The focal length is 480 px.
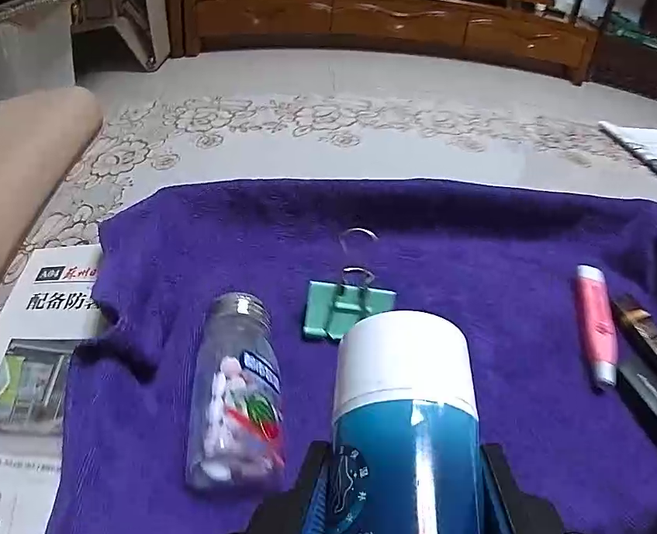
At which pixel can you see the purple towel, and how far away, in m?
(490,261), 0.277 m

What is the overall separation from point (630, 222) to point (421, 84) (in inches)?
58.57

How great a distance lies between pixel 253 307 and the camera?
207mm

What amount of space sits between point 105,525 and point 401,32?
78.69 inches

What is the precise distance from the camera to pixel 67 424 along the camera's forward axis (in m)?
0.162

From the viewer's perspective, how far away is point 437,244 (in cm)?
28.5

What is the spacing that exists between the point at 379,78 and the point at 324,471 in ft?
5.654

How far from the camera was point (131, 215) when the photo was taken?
10.00 inches

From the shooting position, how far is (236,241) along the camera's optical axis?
272 millimetres

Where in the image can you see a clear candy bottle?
[239, 400]

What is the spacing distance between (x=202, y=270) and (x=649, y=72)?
8.272ft

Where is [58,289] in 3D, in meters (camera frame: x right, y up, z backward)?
(-0.167, -0.008, -0.261)

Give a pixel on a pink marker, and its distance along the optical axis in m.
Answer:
(596, 331), 0.223 m

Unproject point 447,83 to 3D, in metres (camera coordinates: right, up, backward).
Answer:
(0.421, 0.701, -1.666)

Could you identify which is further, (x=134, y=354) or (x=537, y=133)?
(x=537, y=133)

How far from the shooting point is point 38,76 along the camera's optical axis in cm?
112.1

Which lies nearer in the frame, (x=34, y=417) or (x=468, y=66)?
(x=34, y=417)

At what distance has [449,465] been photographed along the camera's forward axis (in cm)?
8.6

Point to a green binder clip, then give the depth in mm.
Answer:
[345,309], 226 mm

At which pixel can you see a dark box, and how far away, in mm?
[654,389], 195 mm

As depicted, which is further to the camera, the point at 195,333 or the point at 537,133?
the point at 537,133

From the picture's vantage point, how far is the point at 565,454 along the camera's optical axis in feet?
0.599
